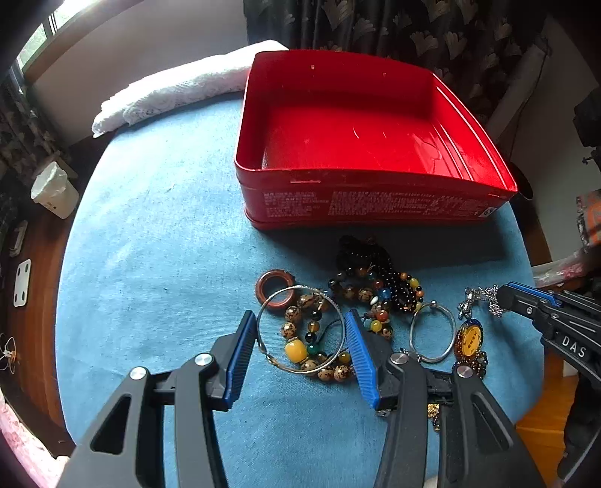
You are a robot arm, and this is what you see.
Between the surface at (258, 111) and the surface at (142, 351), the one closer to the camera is the surface at (142, 351).
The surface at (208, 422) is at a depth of five centimetres.
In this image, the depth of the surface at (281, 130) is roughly twenty-three centimetres.
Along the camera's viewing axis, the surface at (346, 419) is thirteen centimetres out.
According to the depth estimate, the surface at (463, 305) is seventeen centimetres from the camera.
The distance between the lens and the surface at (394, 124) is twenty-five centimetres.
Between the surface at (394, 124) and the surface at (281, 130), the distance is fifteen centimetres.
